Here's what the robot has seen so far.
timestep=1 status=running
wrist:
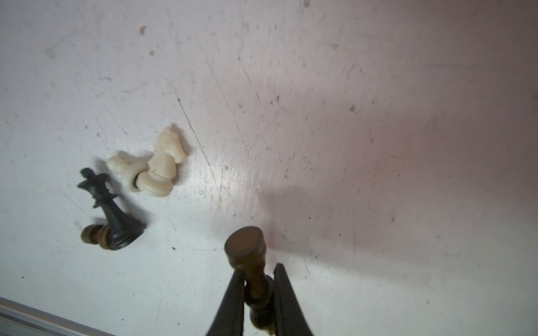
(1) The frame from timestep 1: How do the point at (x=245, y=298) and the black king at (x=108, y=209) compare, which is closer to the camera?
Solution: Looking at the point at (x=245, y=298) and the black king at (x=108, y=209), the camera sits closer to the point at (x=245, y=298).
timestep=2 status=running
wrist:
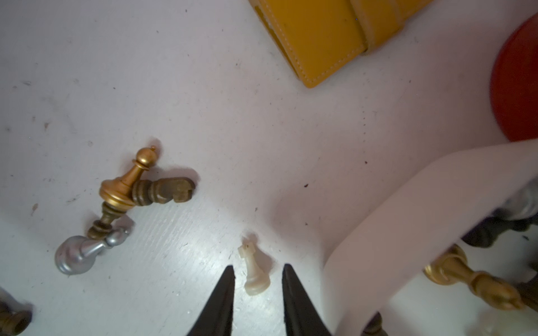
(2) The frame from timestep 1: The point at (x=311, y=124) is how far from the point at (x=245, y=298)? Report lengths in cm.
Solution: The actual distance between the point at (x=245, y=298) and the point at (x=311, y=124) is close to 8.0 cm.
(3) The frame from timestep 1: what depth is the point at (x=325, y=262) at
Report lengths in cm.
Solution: Measured from the camera, the point at (x=325, y=262) is 11.5 cm away.
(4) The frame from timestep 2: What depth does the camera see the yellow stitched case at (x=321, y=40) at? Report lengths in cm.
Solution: The yellow stitched case at (x=321, y=40) has a depth from the camera of 11.6 cm.
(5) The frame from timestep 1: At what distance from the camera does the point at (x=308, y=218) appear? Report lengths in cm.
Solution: The picture puts the point at (x=308, y=218) at a depth of 10.7 cm.
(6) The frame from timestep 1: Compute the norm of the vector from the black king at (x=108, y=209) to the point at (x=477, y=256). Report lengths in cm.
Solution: The segment joining the black king at (x=108, y=209) and the point at (x=477, y=256) has a length of 20.7 cm.
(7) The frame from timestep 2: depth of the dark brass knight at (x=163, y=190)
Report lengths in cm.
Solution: The dark brass knight at (x=163, y=190) is at a depth of 12.7 cm.
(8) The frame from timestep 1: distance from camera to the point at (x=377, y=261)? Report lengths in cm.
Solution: The point at (x=377, y=261) is at a depth of 10.9 cm.
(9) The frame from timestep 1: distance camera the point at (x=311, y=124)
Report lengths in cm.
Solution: Along the camera's viewing axis, the point at (x=311, y=124) is 9.3 cm out.
